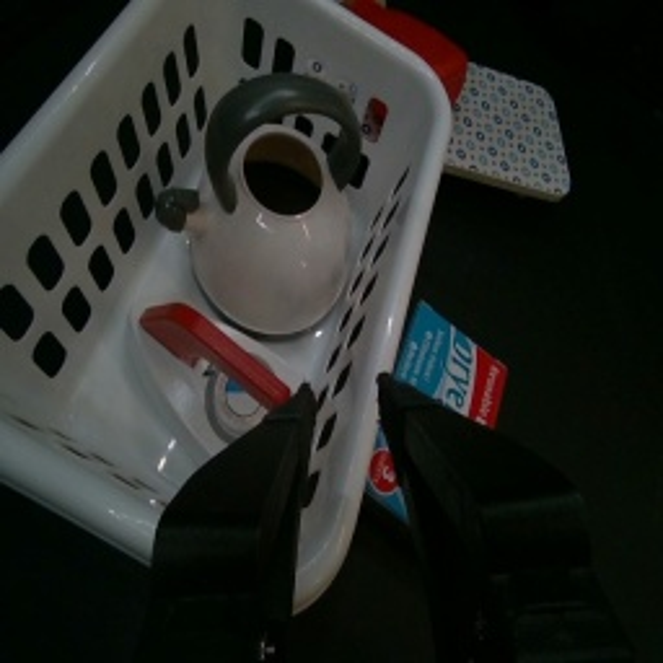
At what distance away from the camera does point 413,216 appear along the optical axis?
0.229 m

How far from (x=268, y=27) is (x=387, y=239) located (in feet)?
0.490

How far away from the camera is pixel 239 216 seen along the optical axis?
0.811ft

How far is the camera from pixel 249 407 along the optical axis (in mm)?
236

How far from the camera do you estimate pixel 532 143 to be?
1.283ft

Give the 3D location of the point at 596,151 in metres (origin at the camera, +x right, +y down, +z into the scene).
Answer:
(0.292, -0.152, 0.444)

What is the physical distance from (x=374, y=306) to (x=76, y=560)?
19.8 centimetres

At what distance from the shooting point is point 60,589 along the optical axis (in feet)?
0.725

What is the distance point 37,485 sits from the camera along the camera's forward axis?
141 millimetres

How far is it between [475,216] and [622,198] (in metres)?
0.189

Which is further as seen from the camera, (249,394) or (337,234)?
(337,234)

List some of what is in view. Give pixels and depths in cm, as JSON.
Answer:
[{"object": "grey handle", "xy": [221, 148], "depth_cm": 21.8}, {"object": "basket", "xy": [78, 182], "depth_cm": 21.1}]

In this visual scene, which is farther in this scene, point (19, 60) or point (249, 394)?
point (19, 60)

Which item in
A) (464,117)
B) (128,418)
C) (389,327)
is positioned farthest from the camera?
(464,117)

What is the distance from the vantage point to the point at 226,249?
25.4 cm

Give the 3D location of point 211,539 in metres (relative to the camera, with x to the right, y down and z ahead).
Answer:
(-0.021, 0.027, 0.070)

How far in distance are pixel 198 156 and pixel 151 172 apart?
5.4 centimetres

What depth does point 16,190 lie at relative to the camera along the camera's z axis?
7.02 inches
